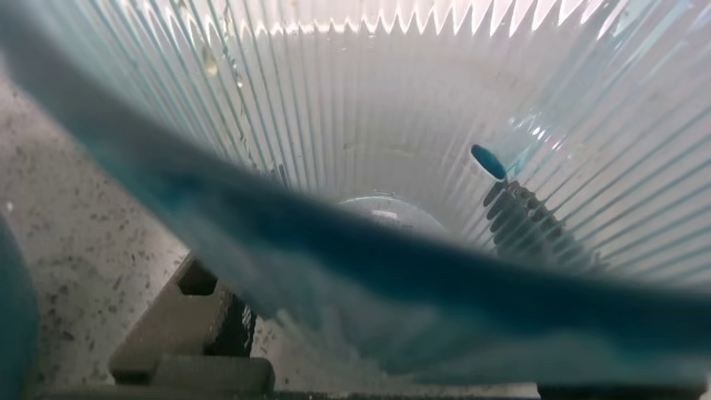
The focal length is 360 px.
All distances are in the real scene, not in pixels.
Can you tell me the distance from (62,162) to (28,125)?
3.8 centimetres

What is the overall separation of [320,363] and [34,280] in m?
0.122

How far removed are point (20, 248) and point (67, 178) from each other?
3.8 centimetres

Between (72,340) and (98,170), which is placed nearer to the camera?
(72,340)

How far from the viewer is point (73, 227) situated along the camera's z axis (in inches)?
6.30

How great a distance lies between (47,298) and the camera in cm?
14.3

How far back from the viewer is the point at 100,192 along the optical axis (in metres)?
0.171

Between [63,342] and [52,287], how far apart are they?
25 mm

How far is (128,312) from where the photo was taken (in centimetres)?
14.1

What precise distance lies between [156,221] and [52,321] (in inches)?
2.07

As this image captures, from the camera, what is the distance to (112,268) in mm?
151

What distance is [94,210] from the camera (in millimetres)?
165

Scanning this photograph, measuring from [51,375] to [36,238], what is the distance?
63 mm

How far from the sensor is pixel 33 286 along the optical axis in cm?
14.4

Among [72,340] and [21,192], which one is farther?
[21,192]

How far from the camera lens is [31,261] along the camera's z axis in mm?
150

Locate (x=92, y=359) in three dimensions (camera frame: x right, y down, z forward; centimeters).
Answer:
(-9.6, 5.7, 13.1)

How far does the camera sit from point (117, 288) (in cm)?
14.6

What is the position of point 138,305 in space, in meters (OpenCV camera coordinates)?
(-0.086, 0.040, 0.143)

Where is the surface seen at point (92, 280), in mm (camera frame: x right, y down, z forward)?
(-108, 32, 148)
